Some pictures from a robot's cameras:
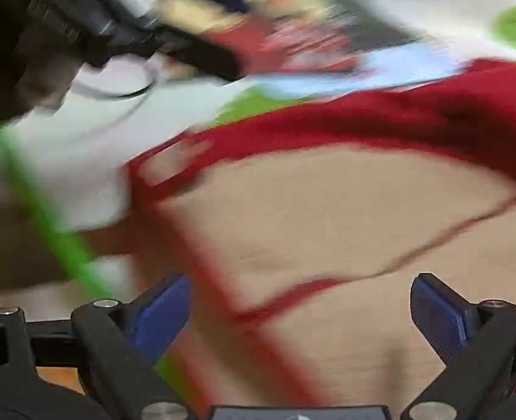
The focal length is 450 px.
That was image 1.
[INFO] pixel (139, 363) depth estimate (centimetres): 7
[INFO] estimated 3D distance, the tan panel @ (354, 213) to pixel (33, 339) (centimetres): 21
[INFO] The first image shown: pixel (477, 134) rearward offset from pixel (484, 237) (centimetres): 6
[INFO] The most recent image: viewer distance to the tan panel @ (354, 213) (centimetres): 27
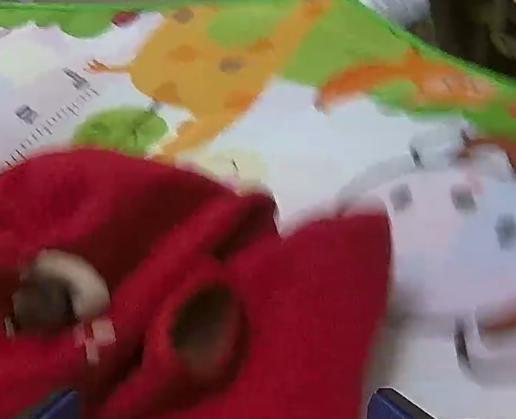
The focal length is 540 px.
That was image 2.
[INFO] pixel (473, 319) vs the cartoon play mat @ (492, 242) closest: pixel (473, 319)
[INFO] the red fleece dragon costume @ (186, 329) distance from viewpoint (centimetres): 25
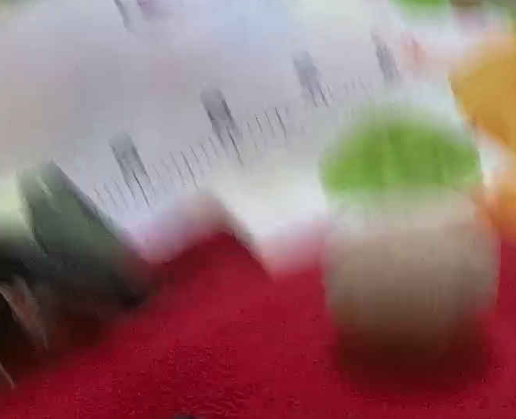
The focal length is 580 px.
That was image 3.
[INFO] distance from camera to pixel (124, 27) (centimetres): 60
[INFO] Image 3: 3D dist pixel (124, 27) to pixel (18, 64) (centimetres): 12
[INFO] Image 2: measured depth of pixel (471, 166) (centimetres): 40
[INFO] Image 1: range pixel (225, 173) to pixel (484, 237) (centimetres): 17
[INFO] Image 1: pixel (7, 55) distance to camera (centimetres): 22
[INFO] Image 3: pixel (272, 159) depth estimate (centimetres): 56
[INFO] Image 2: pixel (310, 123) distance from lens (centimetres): 61
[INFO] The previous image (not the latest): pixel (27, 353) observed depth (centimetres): 25
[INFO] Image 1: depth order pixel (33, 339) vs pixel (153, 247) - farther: pixel (153, 247)
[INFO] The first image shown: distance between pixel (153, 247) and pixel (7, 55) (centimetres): 14
